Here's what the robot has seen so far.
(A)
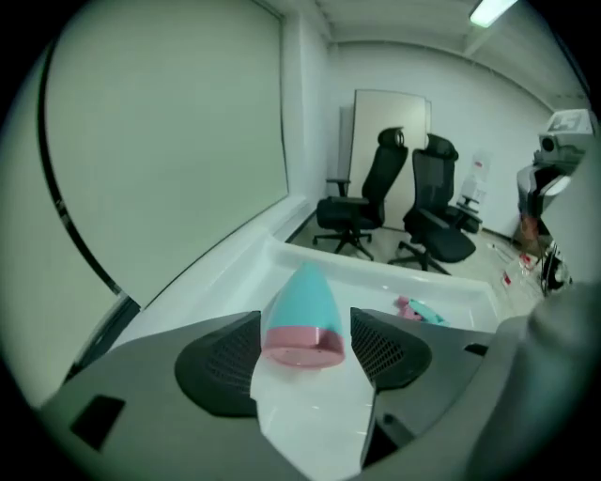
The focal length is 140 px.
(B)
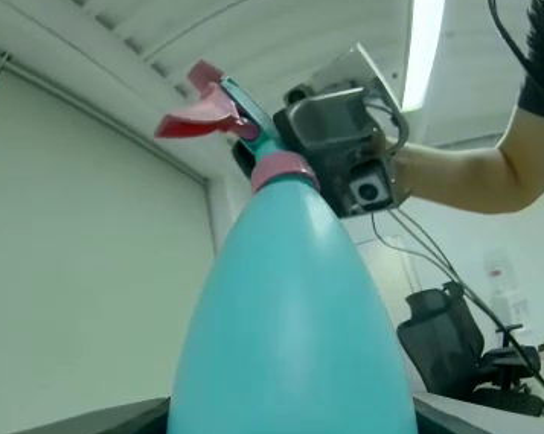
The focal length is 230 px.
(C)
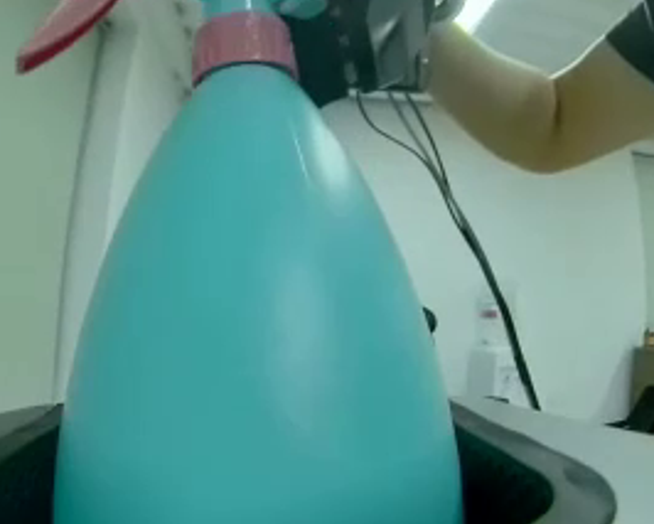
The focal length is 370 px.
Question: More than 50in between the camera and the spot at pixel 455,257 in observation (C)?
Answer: Yes

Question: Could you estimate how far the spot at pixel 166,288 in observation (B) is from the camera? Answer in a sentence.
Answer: The spot at pixel 166,288 in observation (B) sits about 51.3in away.

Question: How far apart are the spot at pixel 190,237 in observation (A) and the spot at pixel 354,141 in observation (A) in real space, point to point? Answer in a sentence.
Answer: They're about 79.7in apart.

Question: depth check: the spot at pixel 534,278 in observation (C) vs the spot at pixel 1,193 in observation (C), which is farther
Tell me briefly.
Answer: Looks like the spot at pixel 534,278 in observation (C).

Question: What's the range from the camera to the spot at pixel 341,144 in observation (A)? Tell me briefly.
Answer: Somewhere near 79.6in.

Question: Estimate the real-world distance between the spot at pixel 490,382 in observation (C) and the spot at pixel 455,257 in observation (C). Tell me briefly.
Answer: Estimated: 35.8in.

